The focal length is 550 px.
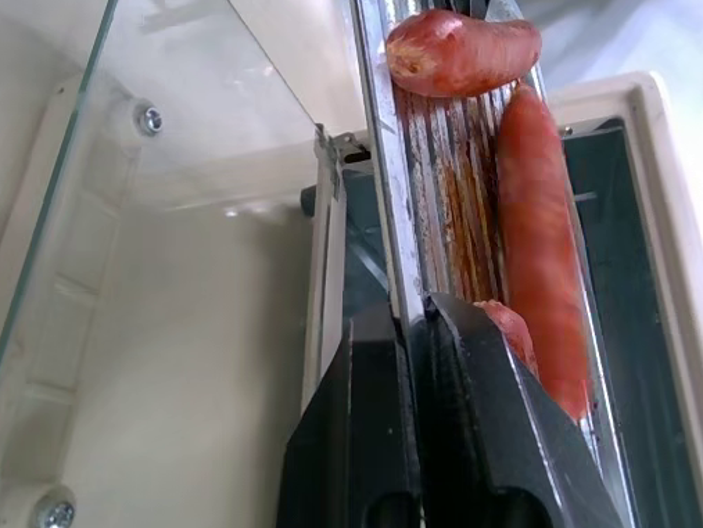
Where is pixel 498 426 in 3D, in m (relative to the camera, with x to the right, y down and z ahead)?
(0.016, 0.018, 0.060)

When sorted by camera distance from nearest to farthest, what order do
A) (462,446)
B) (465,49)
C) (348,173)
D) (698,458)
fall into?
(462,446), (465,49), (698,458), (348,173)

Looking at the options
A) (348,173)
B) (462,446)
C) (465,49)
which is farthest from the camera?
(348,173)

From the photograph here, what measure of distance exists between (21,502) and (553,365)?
0.510 ft

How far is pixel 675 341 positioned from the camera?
0.198m

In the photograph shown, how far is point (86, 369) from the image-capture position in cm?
19.3

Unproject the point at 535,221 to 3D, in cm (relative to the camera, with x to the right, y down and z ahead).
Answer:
(4.7, -1.1, 13.8)

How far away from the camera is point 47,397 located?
0.178 metres

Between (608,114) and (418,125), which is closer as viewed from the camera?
(418,125)

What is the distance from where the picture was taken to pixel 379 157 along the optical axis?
0.099 metres

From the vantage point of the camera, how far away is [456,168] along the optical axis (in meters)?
0.131

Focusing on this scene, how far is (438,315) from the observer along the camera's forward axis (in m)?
0.080

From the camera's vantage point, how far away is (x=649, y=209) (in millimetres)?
217

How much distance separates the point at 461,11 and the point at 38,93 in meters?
0.151

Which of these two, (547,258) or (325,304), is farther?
(325,304)

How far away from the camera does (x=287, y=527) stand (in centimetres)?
5.8

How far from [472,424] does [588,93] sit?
0.780 ft

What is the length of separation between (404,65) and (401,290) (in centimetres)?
4.3

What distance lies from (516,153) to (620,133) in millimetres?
122

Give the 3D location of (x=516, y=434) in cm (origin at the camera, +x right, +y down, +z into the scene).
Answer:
(1.8, 1.9, 6.0)

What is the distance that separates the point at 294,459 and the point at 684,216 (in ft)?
0.664

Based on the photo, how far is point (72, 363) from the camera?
0.618 ft

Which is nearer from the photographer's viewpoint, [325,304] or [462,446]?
[462,446]
